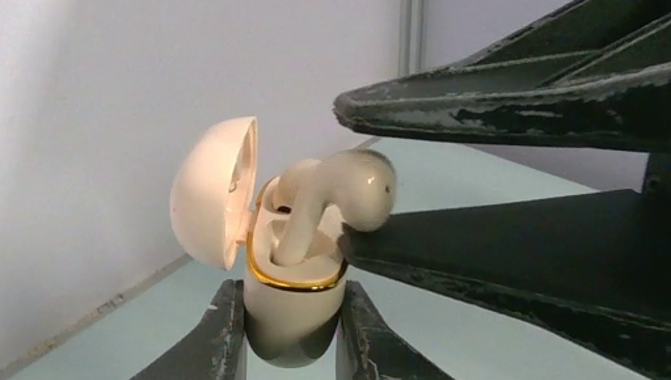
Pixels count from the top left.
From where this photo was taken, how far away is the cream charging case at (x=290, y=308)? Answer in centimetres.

11.6

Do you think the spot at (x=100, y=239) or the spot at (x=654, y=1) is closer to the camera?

spot at (x=654, y=1)

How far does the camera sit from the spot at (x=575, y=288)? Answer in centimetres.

9.8

